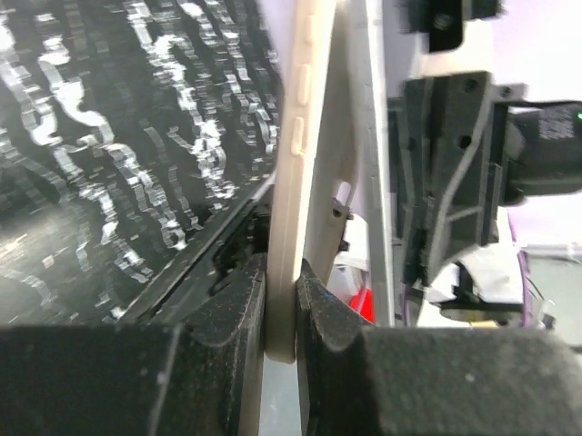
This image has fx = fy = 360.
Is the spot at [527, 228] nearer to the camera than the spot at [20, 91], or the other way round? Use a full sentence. Between the spot at [527, 228] and the spot at [20, 91], the nearer to the camera turns out to be the spot at [20, 91].
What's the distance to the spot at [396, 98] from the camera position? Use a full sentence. Measured from the camera, the spot at [396, 98] is 207 mm away.
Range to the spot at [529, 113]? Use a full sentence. The camera is separated from the spot at [529, 113] by 252 mm.
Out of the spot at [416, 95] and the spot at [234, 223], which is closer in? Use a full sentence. Of the spot at [416, 95] and the spot at [234, 223], the camera is closer to the spot at [416, 95].
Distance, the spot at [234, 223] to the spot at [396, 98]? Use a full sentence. As the crow flies, the spot at [234, 223] to the spot at [396, 98] is 347 mm.
